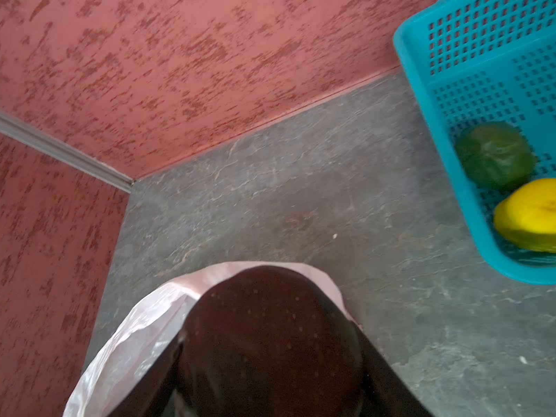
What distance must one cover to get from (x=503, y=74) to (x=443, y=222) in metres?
0.231

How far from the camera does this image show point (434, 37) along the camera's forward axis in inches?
13.99

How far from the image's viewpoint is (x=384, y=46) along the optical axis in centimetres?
43.5

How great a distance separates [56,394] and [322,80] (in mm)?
950

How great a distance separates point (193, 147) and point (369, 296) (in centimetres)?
57.1

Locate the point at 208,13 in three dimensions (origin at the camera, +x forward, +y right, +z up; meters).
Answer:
(0.369, -0.115, 0.301)

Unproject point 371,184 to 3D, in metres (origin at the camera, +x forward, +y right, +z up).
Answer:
(0.396, 0.154, 0.038)

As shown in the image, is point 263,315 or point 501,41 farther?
point 501,41

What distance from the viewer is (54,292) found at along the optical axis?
23.15 inches

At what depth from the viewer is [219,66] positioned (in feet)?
1.481

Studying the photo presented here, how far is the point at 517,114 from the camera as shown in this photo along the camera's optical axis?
334mm

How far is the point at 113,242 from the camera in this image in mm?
749

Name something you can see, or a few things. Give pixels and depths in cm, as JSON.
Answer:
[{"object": "dark brown fruit", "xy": [270, 325], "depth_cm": 6.5}]

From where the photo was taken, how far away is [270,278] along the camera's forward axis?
0.245 feet

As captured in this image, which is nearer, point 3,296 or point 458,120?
point 458,120

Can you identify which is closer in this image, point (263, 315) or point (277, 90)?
point (263, 315)

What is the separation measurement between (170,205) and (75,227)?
0.303m

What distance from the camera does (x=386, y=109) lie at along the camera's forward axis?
17.00 inches
